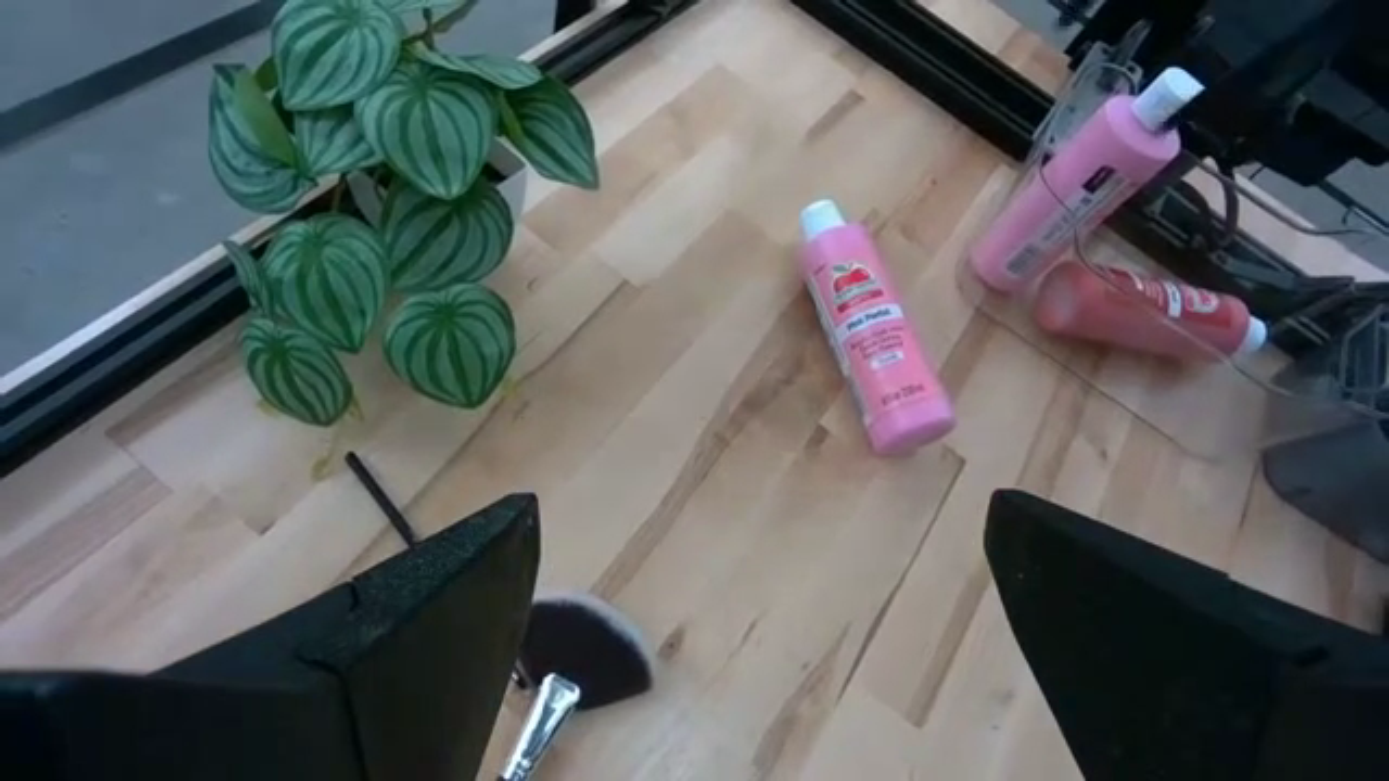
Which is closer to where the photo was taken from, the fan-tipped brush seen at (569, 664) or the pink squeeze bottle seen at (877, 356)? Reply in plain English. The fan-tipped brush, by the look of it.
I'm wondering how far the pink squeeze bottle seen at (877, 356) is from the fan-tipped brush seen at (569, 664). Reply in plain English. 8.9 in
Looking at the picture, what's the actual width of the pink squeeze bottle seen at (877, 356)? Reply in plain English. Around 1.8 in across.
